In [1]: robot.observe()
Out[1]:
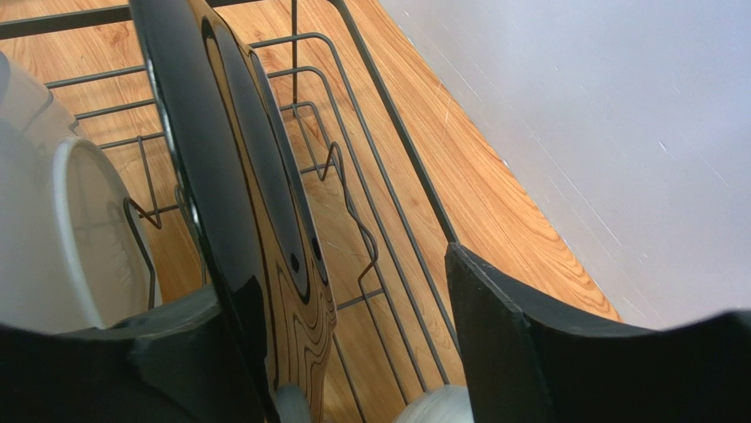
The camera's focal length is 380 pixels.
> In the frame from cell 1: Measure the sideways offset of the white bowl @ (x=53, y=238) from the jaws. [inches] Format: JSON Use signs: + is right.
{"right_in": -3.9}
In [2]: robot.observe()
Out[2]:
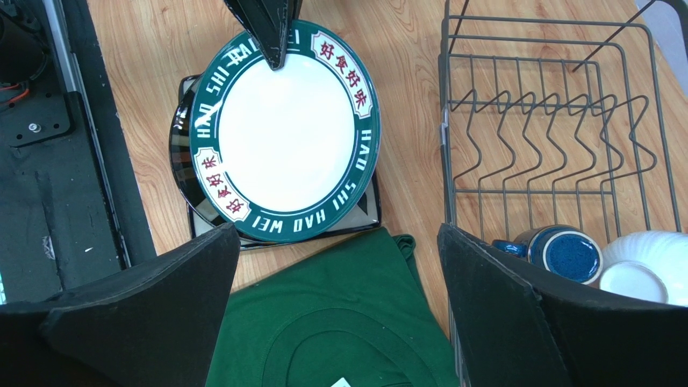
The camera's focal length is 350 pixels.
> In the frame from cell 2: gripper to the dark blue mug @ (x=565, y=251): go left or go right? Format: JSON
{"estimate": "right"}
